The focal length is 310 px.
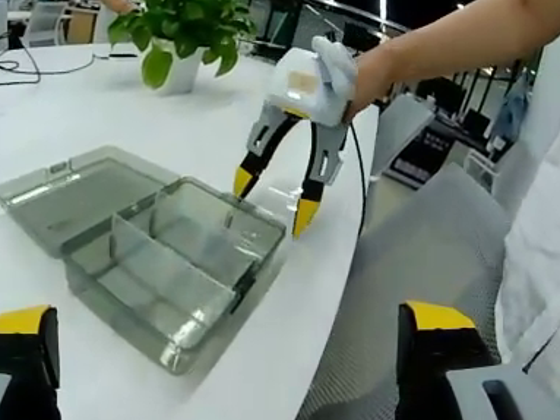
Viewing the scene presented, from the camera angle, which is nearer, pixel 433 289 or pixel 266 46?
pixel 433 289

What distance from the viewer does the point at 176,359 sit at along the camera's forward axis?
16.7 centimetres

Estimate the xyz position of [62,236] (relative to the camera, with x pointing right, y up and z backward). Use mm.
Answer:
(-165, -25, -194)

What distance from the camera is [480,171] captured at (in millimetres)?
2089

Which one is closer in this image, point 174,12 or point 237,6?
point 174,12

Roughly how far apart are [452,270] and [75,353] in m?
0.298

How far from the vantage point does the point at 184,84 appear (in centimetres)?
68.2

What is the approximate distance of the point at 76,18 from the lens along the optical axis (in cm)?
292.4

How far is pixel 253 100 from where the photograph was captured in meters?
0.852

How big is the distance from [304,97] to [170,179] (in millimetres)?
164

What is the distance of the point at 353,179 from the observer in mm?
588

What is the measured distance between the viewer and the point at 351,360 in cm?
23.5

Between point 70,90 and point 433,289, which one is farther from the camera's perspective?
point 70,90

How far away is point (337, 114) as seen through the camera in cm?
27.4

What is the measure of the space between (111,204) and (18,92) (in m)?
0.462

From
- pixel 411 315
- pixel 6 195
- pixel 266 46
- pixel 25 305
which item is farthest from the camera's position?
pixel 266 46

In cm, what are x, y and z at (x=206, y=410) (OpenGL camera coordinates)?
(-4.1, -13.4, -16.8)

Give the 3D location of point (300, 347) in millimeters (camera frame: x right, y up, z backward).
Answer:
(21, -114, -238)

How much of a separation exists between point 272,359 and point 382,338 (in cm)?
9.3

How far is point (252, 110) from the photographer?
0.758 m

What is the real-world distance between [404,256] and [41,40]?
3132 millimetres

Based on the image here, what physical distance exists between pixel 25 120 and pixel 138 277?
36.7 cm

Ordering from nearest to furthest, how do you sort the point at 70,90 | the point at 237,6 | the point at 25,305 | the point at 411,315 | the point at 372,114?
the point at 411,315 < the point at 25,305 < the point at 70,90 < the point at 237,6 < the point at 372,114
